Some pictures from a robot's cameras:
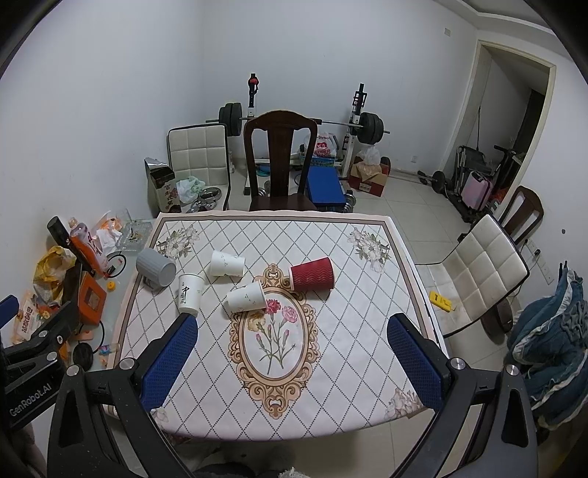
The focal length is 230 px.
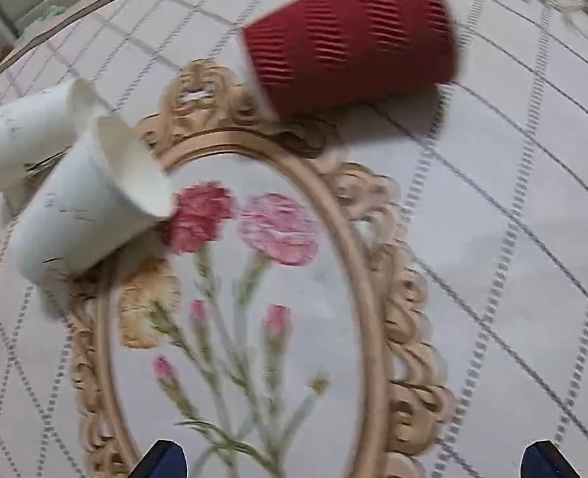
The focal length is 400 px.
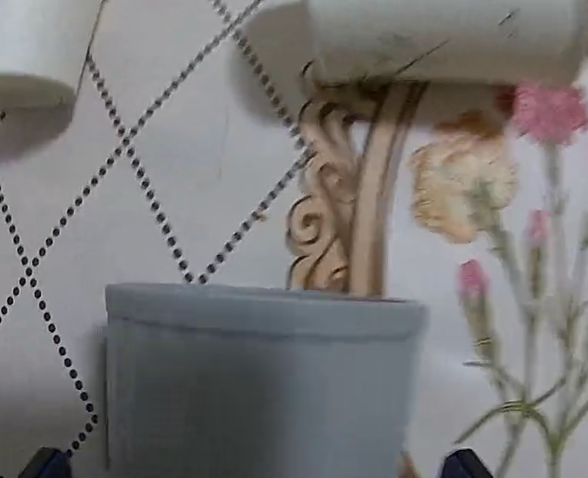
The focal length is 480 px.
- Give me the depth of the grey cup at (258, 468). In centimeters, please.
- 8.0 centimeters
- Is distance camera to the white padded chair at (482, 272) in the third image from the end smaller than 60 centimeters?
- Nope
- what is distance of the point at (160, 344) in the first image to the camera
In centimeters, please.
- 8.0 centimeters
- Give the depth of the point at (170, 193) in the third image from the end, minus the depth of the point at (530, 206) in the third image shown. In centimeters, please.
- 91.3 centimeters
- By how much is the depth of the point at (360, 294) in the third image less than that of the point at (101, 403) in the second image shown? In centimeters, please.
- 3.5 centimeters
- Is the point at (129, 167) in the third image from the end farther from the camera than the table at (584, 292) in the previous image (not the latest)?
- Yep
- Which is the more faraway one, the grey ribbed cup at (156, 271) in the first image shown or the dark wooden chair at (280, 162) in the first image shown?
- The dark wooden chair
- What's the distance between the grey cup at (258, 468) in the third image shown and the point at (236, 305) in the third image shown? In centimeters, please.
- 3.1 centimeters
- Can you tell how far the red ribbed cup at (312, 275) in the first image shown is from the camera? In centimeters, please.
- 55.1 centimeters
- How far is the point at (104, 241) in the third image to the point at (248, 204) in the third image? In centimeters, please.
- 5.4 centimeters
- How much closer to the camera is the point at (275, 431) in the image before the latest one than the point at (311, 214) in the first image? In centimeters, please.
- 62.9 centimeters
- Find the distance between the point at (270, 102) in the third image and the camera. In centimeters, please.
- 17.2 centimeters
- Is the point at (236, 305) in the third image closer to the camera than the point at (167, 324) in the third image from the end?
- Yep
